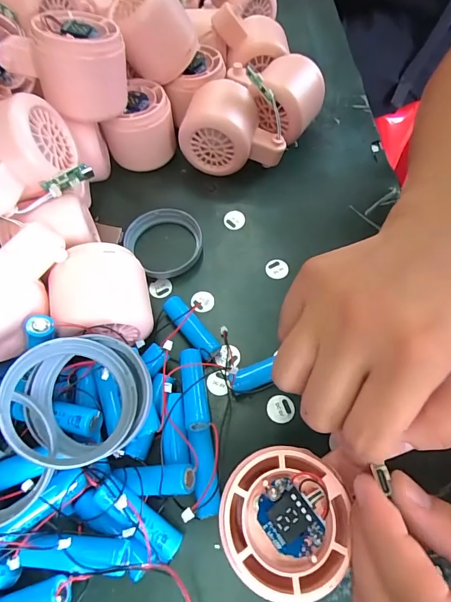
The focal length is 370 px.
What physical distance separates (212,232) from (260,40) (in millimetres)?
179

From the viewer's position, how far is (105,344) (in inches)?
7.32

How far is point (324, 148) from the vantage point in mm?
331

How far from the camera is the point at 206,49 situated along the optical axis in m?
0.32

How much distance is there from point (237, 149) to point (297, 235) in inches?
3.28

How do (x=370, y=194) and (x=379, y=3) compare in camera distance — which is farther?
(x=379, y=3)

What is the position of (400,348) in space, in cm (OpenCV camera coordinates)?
(5.9, 1.6, 12.3)

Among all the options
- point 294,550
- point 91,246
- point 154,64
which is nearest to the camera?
point 294,550

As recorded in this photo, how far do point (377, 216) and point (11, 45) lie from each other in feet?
0.93

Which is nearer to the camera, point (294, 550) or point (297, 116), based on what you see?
point (294, 550)

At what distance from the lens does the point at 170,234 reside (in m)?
0.29

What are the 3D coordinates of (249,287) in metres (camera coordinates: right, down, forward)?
(0.017, -0.010, 0.269)

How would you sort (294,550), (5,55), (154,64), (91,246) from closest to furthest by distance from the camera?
(294,550) → (91,246) → (5,55) → (154,64)

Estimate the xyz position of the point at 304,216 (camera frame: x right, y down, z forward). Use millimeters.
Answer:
(63, -67, 289)

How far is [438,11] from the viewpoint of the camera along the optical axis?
0.56 m

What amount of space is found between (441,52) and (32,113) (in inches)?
26.22

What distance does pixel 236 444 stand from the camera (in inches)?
8.48

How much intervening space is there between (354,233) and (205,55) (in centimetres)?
20.6

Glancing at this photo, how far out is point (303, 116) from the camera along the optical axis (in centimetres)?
30.5

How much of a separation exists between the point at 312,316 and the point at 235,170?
0.642 ft

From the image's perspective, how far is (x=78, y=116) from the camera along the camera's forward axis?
0.847ft

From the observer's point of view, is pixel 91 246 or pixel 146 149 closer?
pixel 91 246

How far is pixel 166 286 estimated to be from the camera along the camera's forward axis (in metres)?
0.27
